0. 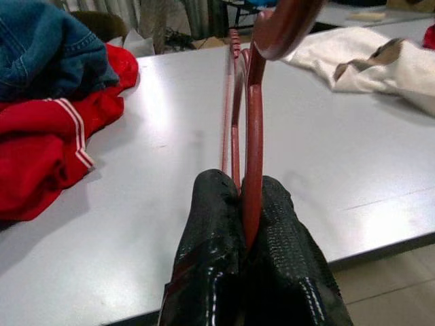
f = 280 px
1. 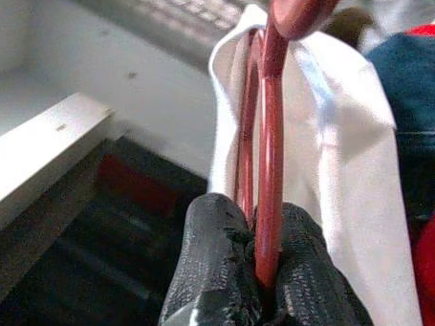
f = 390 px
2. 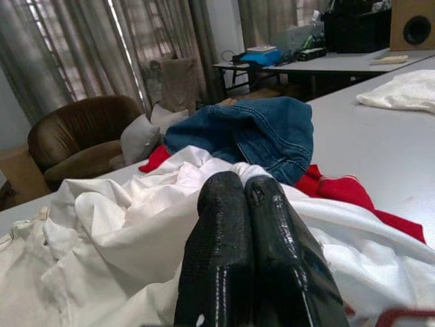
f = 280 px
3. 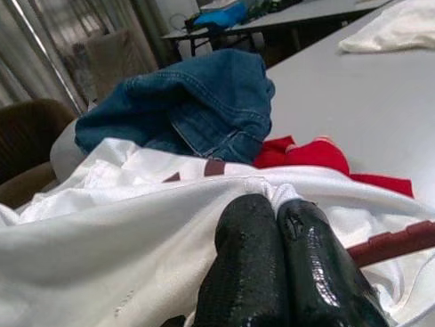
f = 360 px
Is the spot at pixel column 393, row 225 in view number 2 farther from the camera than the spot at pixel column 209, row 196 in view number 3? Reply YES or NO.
YES

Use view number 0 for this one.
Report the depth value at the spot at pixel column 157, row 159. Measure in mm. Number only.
318

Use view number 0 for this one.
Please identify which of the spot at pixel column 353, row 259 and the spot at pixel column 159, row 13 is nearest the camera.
spot at pixel column 353, row 259

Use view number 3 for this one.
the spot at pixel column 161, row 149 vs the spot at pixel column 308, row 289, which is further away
spot at pixel column 161, row 149

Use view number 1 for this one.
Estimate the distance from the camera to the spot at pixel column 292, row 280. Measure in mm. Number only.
63

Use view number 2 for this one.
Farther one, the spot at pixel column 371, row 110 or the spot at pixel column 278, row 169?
spot at pixel column 371, row 110

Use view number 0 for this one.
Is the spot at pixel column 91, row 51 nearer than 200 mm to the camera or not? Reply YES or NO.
NO

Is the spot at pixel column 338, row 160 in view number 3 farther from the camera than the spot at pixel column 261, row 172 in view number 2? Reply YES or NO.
YES

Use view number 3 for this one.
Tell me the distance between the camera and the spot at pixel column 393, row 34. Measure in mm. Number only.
693

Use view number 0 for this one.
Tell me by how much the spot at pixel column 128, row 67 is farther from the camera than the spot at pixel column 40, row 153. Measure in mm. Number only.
315

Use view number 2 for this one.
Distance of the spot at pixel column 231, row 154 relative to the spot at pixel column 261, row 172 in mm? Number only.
308

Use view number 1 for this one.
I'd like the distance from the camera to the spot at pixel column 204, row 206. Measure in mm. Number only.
82

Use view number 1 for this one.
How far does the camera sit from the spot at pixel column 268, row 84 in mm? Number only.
77

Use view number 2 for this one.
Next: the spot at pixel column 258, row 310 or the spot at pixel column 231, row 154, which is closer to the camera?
spot at pixel column 258, row 310

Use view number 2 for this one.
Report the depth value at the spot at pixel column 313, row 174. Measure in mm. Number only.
438

